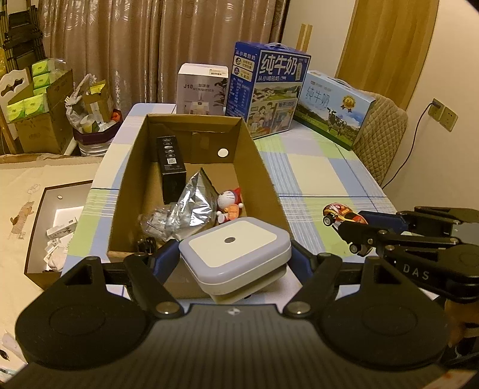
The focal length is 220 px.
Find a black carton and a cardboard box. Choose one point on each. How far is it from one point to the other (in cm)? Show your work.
Black carton: at (170, 161), depth ≈ 40.4 cm
Cardboard box: at (333, 108), depth ≈ 69.7 cm
Gap in the image plane ≈ 52.4 cm
Depth gap = 69.7 − 40.4 = 29.3 cm
Distance = √(gap in the image plane² + depth gap²) = √(52.4² + 29.3²) = 60.0 cm
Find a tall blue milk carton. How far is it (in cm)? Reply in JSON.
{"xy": [268, 74], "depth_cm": 52.2}
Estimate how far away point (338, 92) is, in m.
0.66
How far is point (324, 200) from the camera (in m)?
0.52
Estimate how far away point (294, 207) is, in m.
0.48
